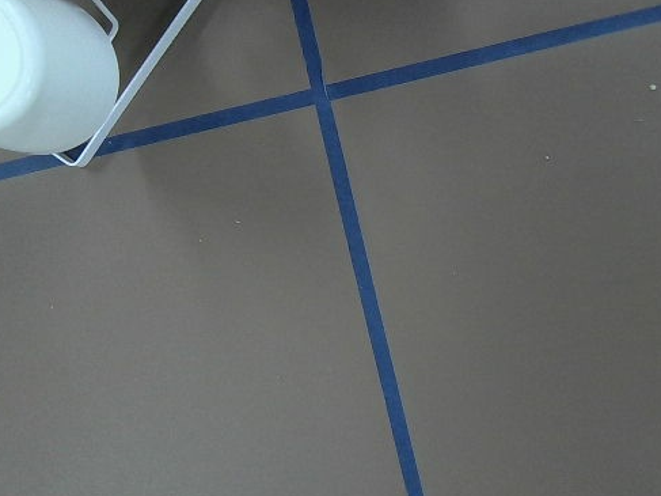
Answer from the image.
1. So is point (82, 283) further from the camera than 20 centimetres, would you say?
Yes.
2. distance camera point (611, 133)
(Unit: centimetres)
The camera sees point (611, 133) at a depth of 38.3 centimetres.
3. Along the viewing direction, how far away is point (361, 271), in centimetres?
The estimated depth of point (361, 271) from the camera is 39.2 centimetres.
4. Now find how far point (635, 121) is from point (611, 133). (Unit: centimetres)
The estimated distance from point (635, 121) to point (611, 133) is 1.7 centimetres.
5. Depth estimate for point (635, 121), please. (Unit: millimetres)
The depth of point (635, 121) is 383 millimetres.
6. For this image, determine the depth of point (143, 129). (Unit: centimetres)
In this image, the depth of point (143, 129) is roughly 38.7 centimetres.
